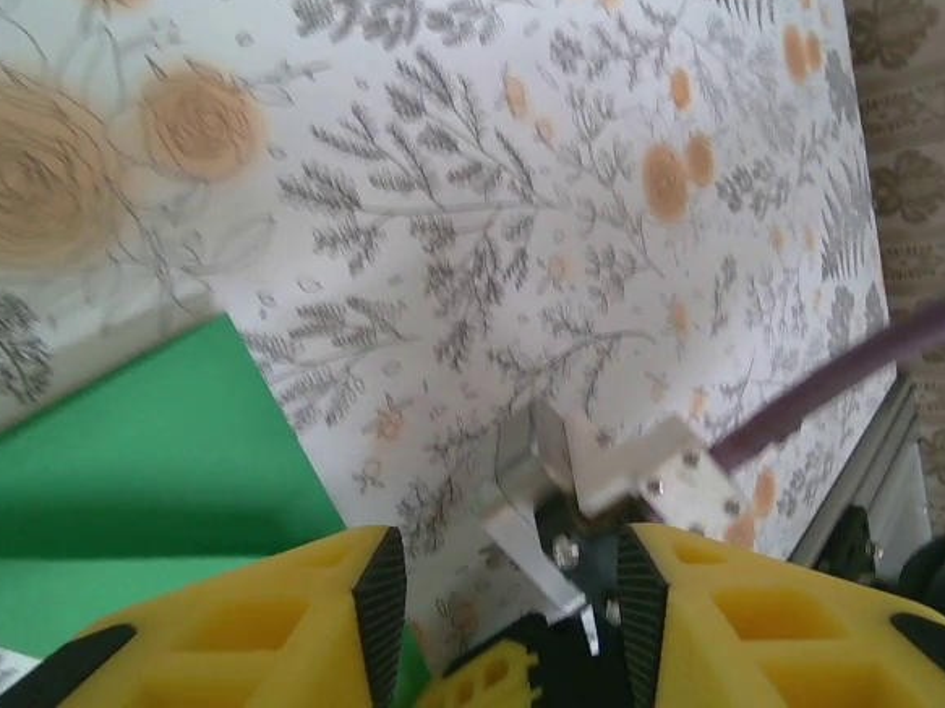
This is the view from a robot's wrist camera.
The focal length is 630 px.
lateral move to align with the green paper at column 138, row 467 - Left by 8 cm.
TCP to the green paper at column 138, row 467 along tool axis - 4 cm.
